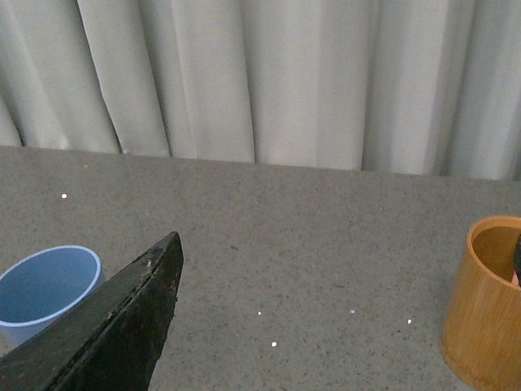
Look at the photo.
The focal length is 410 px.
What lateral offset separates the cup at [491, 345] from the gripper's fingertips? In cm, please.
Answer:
right 13.4
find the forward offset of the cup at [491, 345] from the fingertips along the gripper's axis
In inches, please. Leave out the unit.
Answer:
4.7
